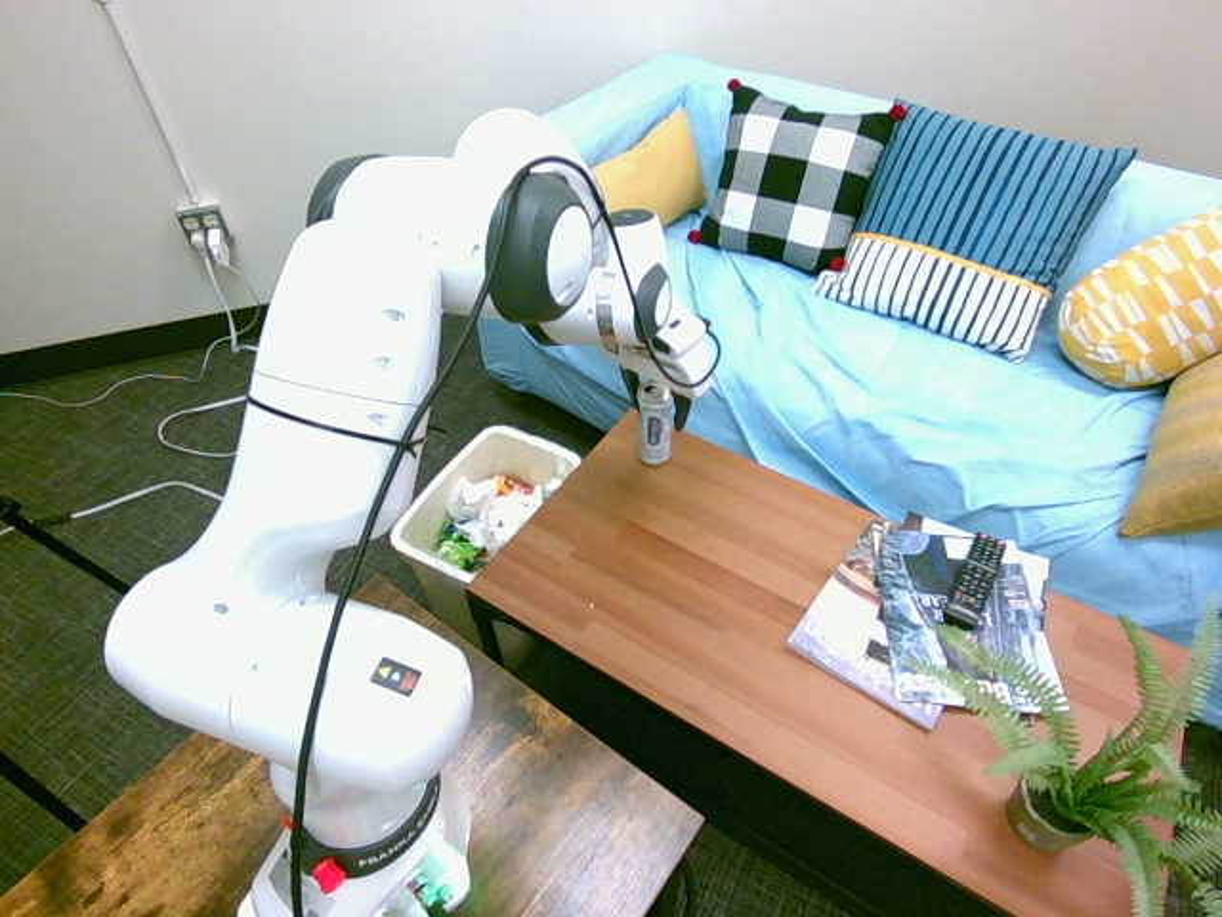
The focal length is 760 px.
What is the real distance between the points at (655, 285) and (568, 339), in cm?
12.6
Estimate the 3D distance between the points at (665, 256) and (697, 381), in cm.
17.2
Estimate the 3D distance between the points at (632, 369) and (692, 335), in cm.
16.6
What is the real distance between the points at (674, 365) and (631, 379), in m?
0.13
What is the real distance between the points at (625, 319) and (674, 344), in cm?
11.9
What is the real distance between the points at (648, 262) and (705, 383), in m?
0.20
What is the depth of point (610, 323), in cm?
90.4
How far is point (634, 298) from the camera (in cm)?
88.7
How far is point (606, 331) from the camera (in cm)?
91.4
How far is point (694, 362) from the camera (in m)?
1.02
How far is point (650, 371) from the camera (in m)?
1.10
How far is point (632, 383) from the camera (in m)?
1.17
